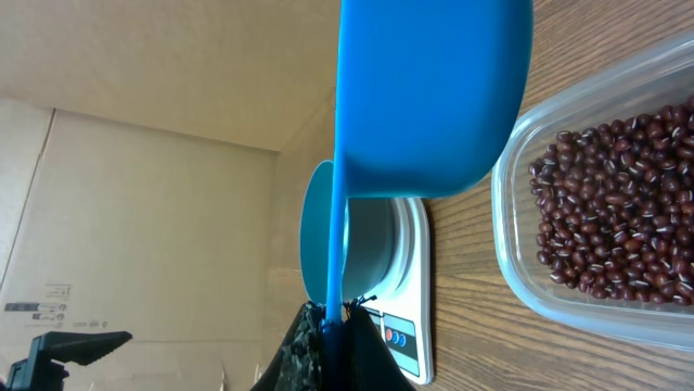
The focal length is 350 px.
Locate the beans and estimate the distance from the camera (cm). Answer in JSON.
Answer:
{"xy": [618, 206], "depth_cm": 18.2}

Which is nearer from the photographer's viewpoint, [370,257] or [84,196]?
[370,257]

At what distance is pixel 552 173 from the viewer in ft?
0.666

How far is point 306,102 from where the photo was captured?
0.838 metres

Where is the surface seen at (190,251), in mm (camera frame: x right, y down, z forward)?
(-479, 179, 1091)

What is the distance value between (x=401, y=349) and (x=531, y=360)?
0.498 ft

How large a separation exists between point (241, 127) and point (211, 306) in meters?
0.557

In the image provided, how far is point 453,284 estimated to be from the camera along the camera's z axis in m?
0.340

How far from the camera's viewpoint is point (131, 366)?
98.7cm

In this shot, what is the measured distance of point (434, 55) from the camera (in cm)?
8.5

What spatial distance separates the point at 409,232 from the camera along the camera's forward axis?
36.9cm

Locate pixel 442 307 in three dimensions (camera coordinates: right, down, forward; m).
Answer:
(0.099, 0.114, 0.351)

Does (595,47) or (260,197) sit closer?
(595,47)

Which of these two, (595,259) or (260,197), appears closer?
(595,259)

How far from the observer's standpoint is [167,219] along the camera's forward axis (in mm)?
1085

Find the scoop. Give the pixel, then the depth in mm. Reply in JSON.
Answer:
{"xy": [435, 98], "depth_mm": 87}

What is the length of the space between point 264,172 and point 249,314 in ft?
1.542

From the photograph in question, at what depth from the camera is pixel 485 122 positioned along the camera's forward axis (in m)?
0.088

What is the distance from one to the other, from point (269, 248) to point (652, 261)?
3.548 ft
